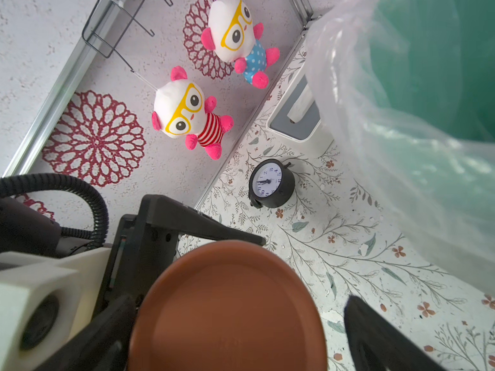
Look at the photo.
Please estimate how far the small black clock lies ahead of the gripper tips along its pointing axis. 31.5 centimeters
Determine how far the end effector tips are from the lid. 1.4 centimeters
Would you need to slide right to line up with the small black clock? Yes
